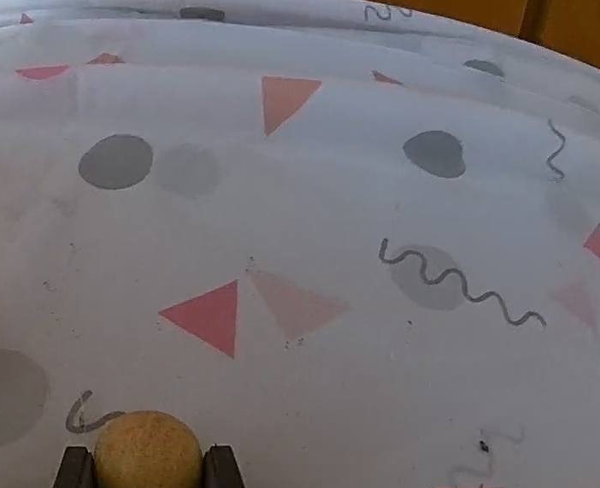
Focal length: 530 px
**Is the surface at (x=101, y=98) more distant from the camera than 50 centimetres?
(A) Yes (B) No**
B

**Tell me if the surface at (x=257, y=338) is nearer to the camera than 25 centimetres.
(A) Yes (B) No**
A

**Determine whether the surface at (x=51, y=191) is located at a distance greater than 8 centimetres from the camera.
(A) No (B) Yes**
B

**The surface at (x=163, y=346) from the small tan round fruit @ (x=148, y=476), distance?
(A) 5.0 centimetres (B) 8.6 centimetres**
A

**Distance of the surface at (x=353, y=379) from the lens?
(A) 24.2 centimetres (B) 40.4 centimetres (C) 14.5 centimetres**
C

**What's the 3D distance the surface at (x=101, y=98) to the surface at (x=108, y=485)?
(A) 4.0 centimetres (B) 2.0 centimetres (C) 8.3 centimetres (D) 16.9 centimetres**
D

**What distance is there between the surface at (x=257, y=338) and the surface at (x=8, y=481)?
(A) 28.6 centimetres (B) 12.1 centimetres (C) 7.9 centimetres (D) 18.6 centimetres**
C

**distance camera the surface at (x=163, y=346)
(A) 14.2 centimetres (B) 20.1 centimetres (C) 10.0 centimetres (D) 7.0 centimetres**
A

